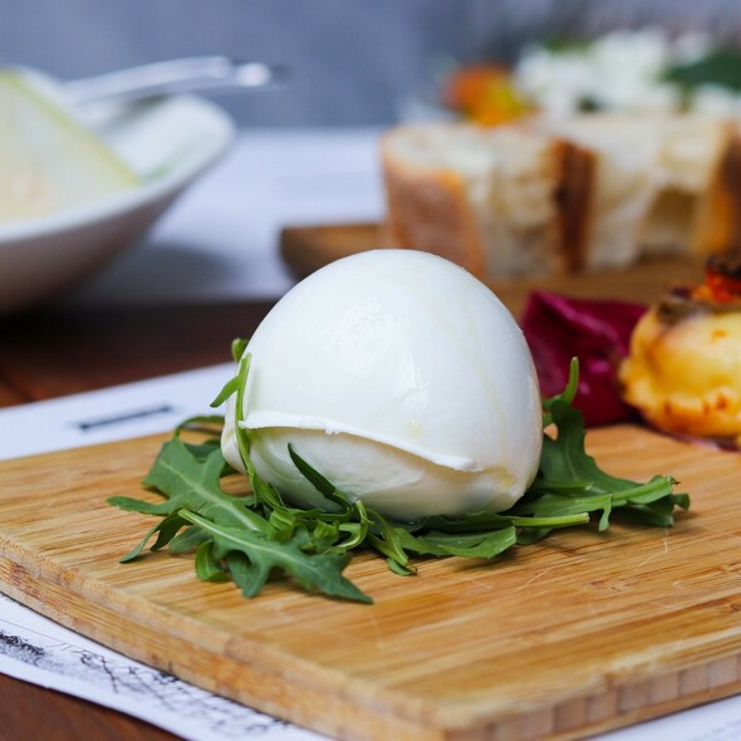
The green herb garnish at (354, 524) — real length? In cm, please. No need to be exact.
Answer:
14 cm.
Which is the more faraway one, the green herb garnish at (354, 524) or the bread slice at (484, 196)?
Answer:
The bread slice.
Estimate how far the melted cheese piece at (732, 366) lies from the metal spoon at (173, 79) in the physical scene. In cm, please. No need to be exact.
Answer:
31 cm.
Does the width of the white mozzarella ball exceed 20 cm? True or false?
Answer:
False.
